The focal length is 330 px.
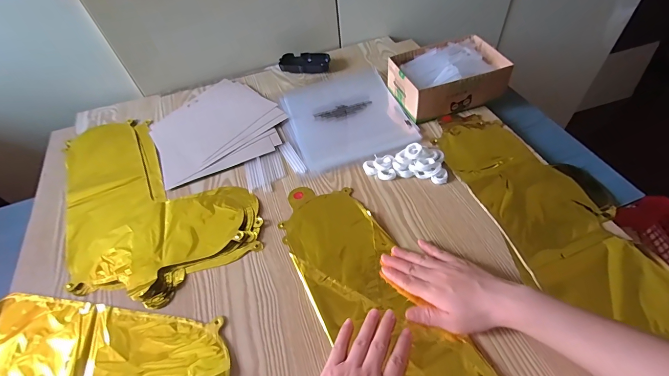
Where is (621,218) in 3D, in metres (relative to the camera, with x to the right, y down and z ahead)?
(0.762, 0.081, 0.856)

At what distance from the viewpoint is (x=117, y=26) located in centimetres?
62.0

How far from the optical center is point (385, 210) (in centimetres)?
48.8

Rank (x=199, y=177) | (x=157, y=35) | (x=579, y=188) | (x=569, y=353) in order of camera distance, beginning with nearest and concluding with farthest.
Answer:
1. (x=569, y=353)
2. (x=579, y=188)
3. (x=199, y=177)
4. (x=157, y=35)

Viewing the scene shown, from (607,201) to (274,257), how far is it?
48.8 centimetres

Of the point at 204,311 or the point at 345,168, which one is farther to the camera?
the point at 345,168

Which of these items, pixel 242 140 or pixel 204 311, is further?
pixel 242 140

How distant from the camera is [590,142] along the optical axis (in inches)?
68.78

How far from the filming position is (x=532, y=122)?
59.6 cm

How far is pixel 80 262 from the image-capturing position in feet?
1.569

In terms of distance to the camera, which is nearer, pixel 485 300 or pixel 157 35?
pixel 485 300

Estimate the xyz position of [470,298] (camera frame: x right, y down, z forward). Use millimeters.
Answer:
(149, 122, 356)

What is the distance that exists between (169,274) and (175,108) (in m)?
0.397

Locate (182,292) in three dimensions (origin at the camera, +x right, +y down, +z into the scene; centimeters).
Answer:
(-20.3, 14.0, 43.9)

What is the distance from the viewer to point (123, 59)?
0.670 m

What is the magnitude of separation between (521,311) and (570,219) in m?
0.192

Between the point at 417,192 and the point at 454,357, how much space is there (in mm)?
232

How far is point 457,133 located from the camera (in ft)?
1.845

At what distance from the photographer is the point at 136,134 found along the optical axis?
65.4 cm

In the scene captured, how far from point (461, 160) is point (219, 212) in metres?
0.396

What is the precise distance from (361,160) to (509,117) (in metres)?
0.304

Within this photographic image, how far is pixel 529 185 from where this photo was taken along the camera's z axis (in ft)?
1.586

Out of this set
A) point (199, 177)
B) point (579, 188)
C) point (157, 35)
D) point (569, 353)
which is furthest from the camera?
point (157, 35)
